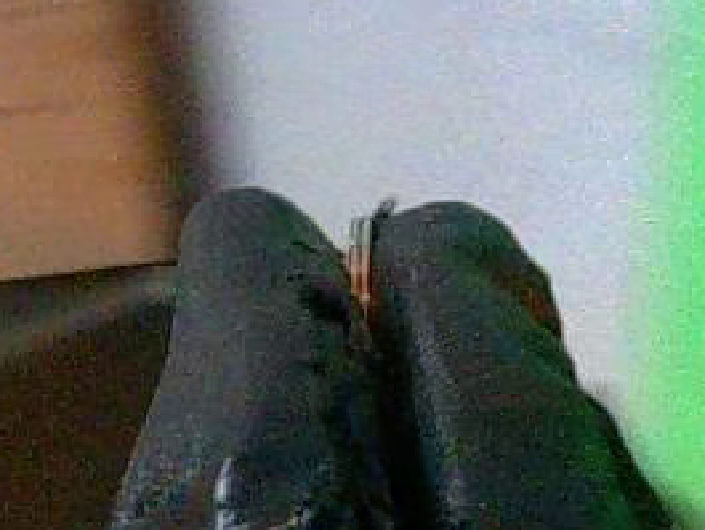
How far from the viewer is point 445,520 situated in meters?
0.06

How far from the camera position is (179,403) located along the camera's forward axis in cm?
6.8

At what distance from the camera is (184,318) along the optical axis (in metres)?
0.08

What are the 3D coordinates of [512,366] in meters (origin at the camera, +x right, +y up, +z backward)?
(0.010, -0.006, -0.072)

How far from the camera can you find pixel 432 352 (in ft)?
0.24

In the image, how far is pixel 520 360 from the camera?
73 mm

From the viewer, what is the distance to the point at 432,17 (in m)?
0.43

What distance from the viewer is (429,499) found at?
0.07m

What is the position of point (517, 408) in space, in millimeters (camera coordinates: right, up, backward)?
(10, -9, -69)

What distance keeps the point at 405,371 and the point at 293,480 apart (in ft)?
0.05

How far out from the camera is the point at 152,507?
0.06m

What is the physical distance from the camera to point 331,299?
0.08 meters

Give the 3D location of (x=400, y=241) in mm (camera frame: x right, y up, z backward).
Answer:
(4, 2, -90)
